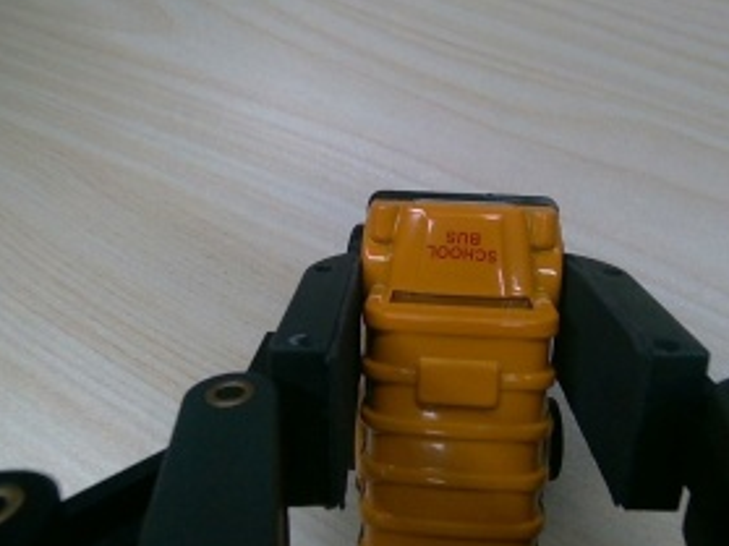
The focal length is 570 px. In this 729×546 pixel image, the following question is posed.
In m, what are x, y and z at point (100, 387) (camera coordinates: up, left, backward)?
(-0.027, 0.061, -0.137)

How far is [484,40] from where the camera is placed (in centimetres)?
16.8

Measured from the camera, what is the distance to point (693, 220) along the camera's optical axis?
0.454ft

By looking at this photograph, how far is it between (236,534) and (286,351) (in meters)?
0.026

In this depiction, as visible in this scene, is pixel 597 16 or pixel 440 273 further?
pixel 597 16

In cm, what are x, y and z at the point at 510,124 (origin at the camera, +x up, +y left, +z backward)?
(4.2, -4.1, -15.5)

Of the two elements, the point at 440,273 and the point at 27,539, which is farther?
the point at 440,273

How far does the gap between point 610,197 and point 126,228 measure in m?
0.127

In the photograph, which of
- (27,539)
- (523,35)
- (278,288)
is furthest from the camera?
(523,35)

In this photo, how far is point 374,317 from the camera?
86mm

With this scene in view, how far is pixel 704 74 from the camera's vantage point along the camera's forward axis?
0.156 meters

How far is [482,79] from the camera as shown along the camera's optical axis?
0.162 m

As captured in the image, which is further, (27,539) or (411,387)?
(411,387)

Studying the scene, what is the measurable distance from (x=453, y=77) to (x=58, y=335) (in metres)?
0.125

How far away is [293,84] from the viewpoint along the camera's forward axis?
6.59 inches

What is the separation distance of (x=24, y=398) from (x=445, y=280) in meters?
0.108

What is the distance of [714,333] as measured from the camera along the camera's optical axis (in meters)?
0.127

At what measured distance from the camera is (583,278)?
0.284 ft

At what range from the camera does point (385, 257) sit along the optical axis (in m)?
0.094

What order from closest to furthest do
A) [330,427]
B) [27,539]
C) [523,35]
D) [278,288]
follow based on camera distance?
[27,539]
[330,427]
[278,288]
[523,35]

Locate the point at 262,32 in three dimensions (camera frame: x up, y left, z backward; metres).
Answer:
(0.075, 0.031, -0.177)
